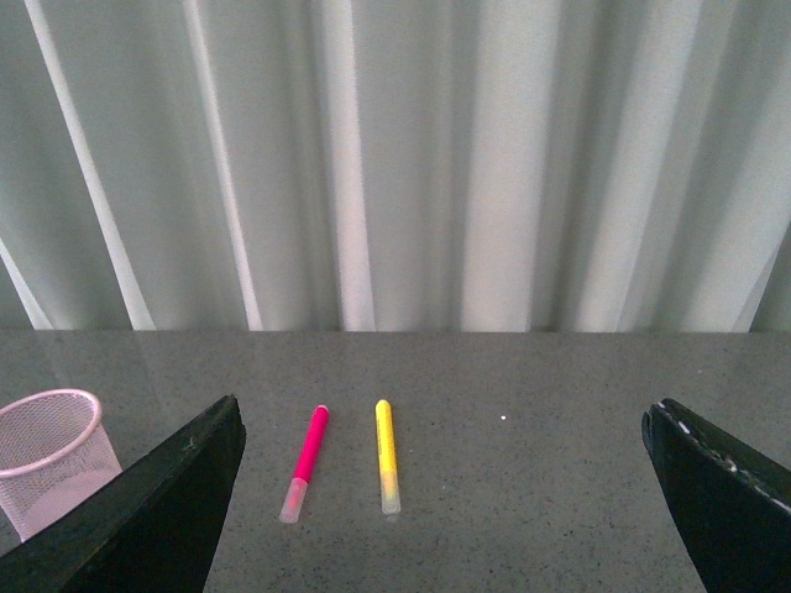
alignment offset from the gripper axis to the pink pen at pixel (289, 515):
9.8 centimetres to the left, then 29.2 centimetres down
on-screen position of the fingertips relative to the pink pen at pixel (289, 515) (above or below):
above
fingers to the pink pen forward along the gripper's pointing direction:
19.1 centimetres
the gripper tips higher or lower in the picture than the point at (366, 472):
higher
